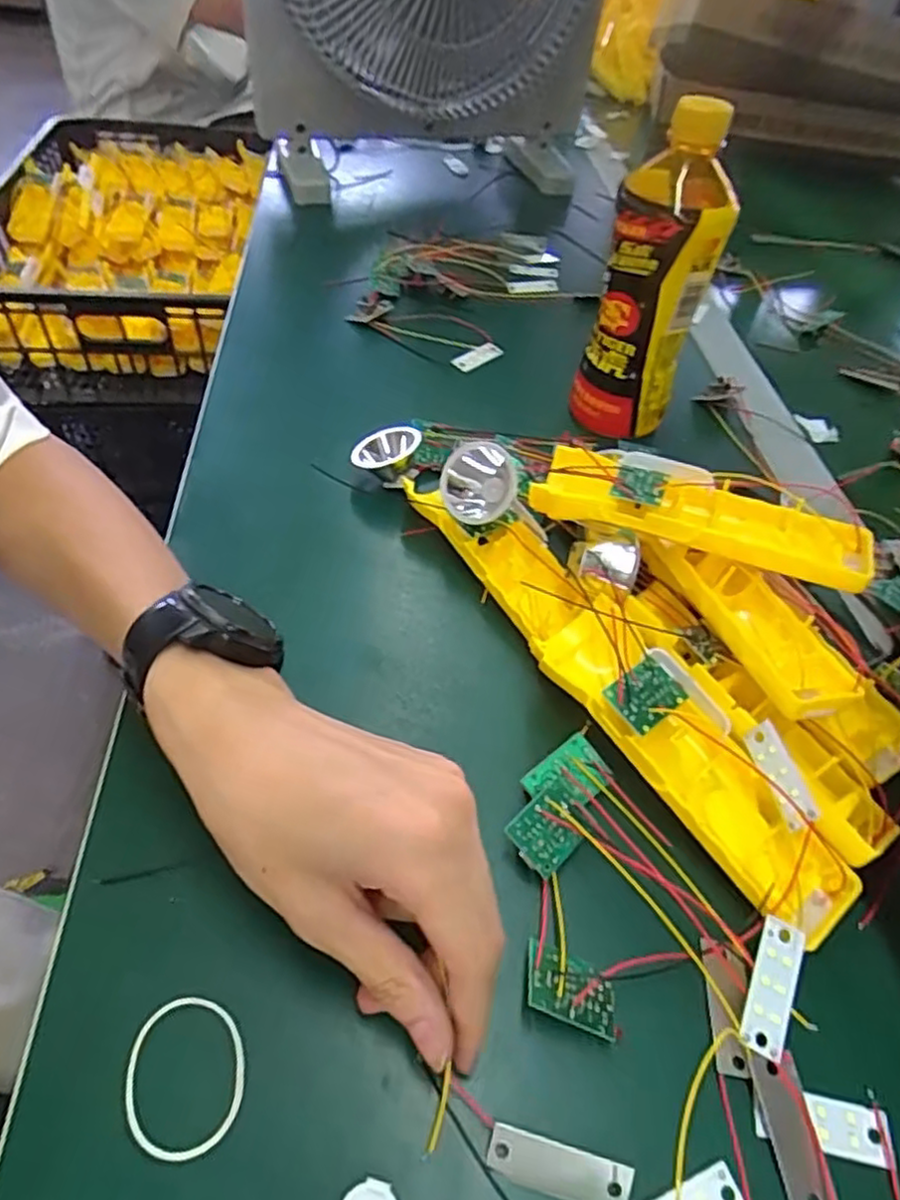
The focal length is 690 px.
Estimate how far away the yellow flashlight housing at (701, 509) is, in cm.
35.3
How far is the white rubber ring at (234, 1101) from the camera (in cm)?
23.5
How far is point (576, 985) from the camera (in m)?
0.25
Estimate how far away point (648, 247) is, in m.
0.41
